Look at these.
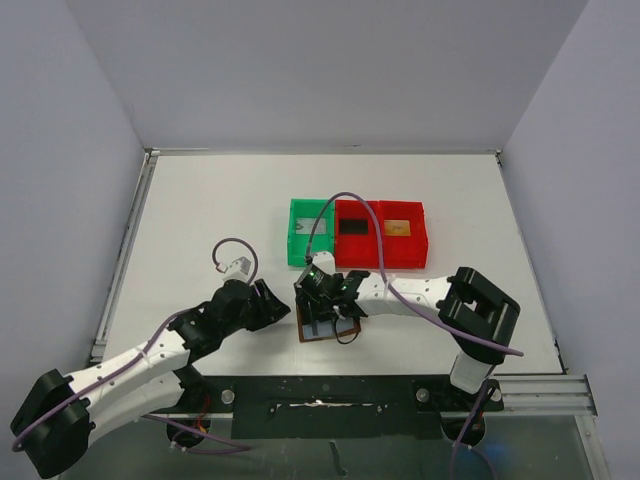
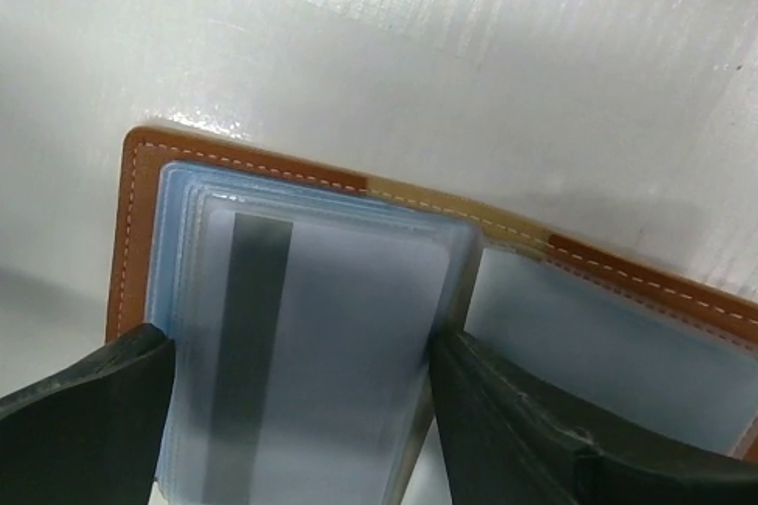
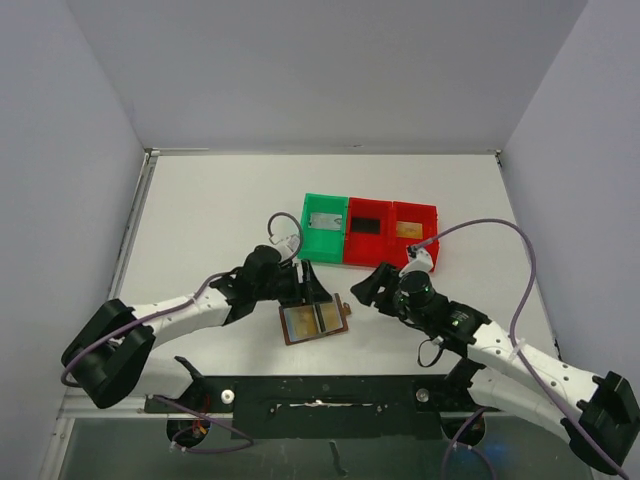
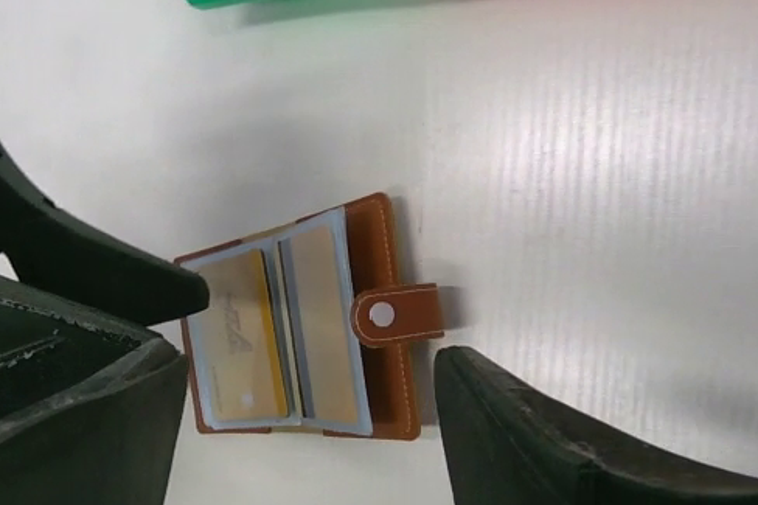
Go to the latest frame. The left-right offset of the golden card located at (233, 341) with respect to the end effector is 4.3 cm to the left.
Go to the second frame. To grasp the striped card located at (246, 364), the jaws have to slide left.
